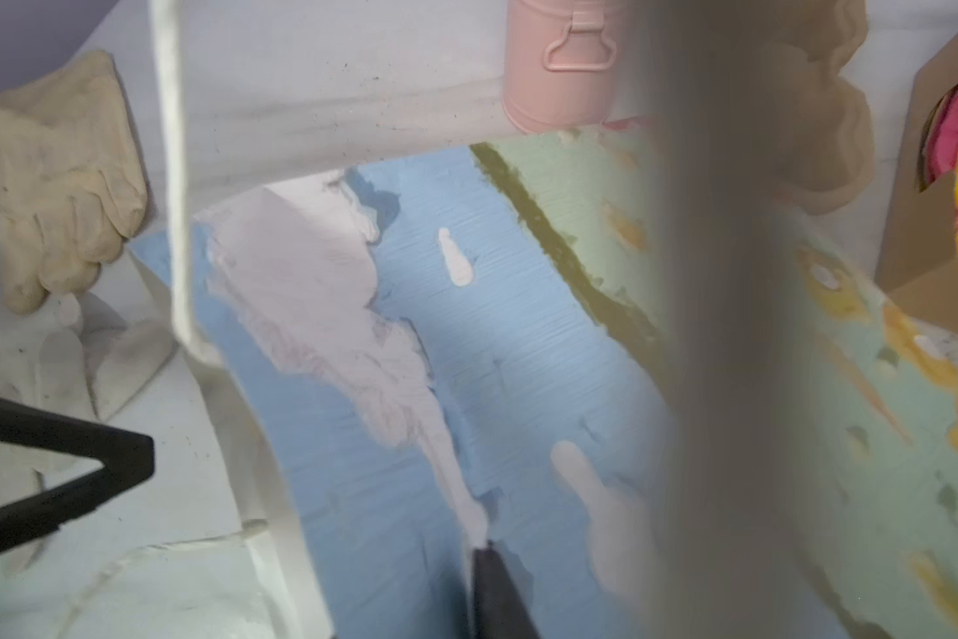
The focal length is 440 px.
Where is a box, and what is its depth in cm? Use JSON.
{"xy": [944, 292], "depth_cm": 25.6}
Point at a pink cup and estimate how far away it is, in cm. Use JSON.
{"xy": [566, 23], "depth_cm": 26.9}
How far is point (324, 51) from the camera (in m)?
0.422
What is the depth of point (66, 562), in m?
0.286
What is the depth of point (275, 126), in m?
0.396
